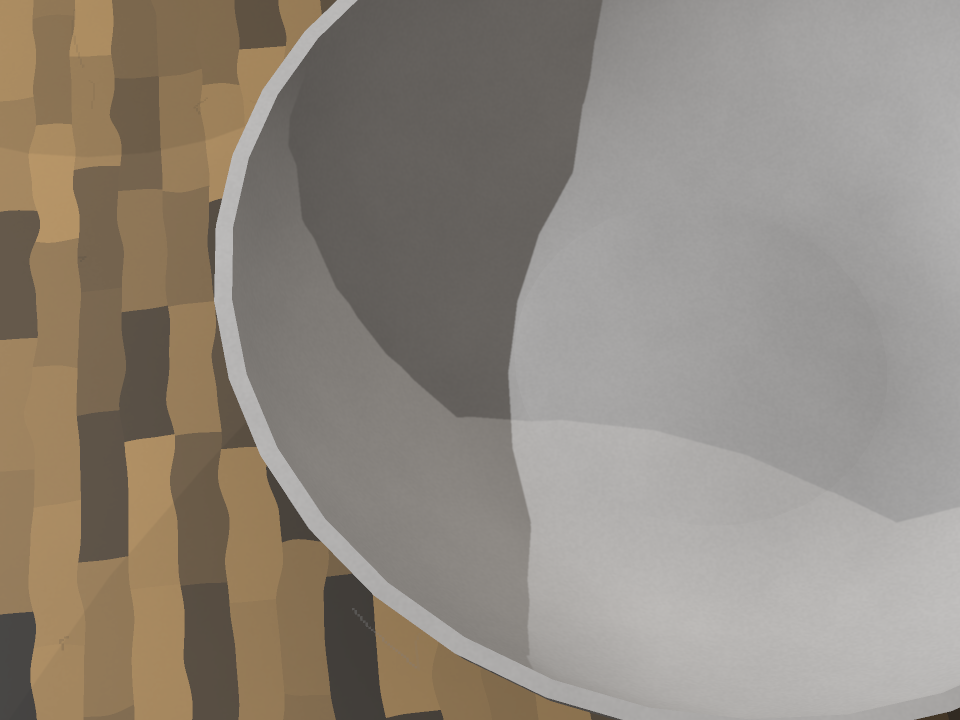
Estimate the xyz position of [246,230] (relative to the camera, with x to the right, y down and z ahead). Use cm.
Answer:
(-4.1, -2.3, 31.5)

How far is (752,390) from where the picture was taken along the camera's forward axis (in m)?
0.339

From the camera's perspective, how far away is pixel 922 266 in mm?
352

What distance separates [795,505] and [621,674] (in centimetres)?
5.5

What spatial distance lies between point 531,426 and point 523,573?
0.033 m

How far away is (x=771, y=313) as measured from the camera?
34.8 cm

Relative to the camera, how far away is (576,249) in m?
0.355

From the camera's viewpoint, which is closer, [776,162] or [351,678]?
[351,678]

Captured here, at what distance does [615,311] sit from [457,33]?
63 millimetres

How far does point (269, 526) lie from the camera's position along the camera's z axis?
0.328 meters

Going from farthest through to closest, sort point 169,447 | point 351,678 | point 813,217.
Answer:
point 813,217 > point 169,447 > point 351,678

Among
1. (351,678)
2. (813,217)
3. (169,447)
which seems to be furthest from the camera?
(813,217)

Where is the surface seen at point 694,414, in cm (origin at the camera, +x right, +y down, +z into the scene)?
(4.0, 1.0, 33.6)

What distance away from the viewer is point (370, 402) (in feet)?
1.069

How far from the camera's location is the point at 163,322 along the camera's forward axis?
1.147ft

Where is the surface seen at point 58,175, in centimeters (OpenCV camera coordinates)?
(-8.6, -3.8, 36.7)

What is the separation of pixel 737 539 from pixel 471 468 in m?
0.050

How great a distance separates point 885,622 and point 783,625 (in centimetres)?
1.7

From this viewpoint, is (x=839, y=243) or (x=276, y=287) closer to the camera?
(x=276, y=287)

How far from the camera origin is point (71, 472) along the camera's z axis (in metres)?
0.333

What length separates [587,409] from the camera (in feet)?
1.104

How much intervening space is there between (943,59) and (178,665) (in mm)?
187

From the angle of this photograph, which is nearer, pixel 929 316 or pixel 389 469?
pixel 389 469
